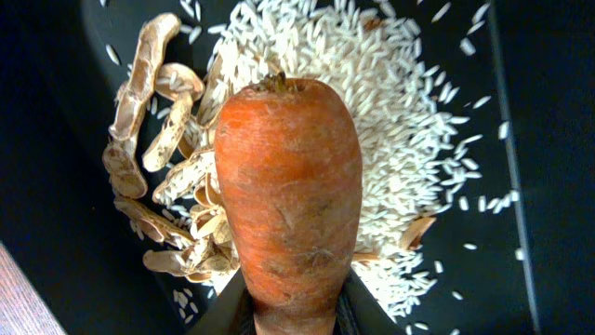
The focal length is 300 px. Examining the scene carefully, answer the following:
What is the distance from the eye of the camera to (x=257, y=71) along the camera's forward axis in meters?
0.11

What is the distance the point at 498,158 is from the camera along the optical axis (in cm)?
12.5

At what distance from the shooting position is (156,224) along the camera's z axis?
125 millimetres

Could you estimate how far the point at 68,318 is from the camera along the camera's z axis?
102mm

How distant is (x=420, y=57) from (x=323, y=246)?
86 millimetres

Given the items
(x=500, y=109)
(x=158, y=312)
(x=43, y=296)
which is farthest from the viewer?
(x=158, y=312)

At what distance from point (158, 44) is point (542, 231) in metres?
0.17

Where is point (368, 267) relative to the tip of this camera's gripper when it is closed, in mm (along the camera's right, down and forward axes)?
(32, 11, 41)

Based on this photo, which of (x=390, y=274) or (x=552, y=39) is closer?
(x=552, y=39)

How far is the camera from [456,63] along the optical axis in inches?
4.51

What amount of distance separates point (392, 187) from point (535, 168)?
59 mm

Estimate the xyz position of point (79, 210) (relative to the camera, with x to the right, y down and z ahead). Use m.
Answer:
(-0.087, 0.017, 0.118)

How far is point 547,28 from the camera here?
10.7 cm

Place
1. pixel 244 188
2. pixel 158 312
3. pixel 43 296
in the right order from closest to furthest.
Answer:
pixel 244 188 < pixel 43 296 < pixel 158 312

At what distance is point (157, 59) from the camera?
10.9 cm

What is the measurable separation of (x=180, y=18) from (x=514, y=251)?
0.567 feet

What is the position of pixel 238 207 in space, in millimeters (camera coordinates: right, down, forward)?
(-13, 8, 64)

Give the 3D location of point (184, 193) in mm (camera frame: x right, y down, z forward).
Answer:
(-47, 10, 125)

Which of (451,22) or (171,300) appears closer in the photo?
(451,22)

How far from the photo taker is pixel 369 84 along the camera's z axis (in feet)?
0.37

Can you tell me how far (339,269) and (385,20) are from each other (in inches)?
3.52

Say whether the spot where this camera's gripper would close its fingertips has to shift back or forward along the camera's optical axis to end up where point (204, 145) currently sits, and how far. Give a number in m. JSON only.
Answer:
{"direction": "forward", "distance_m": 0.020}

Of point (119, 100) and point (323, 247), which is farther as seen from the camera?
point (119, 100)

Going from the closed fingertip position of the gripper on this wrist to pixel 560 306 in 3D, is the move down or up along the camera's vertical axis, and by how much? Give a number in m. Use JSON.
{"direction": "down", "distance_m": 0.029}

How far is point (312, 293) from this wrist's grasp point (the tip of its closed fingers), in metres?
0.03

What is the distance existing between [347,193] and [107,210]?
0.11 meters

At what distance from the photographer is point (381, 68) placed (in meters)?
0.11
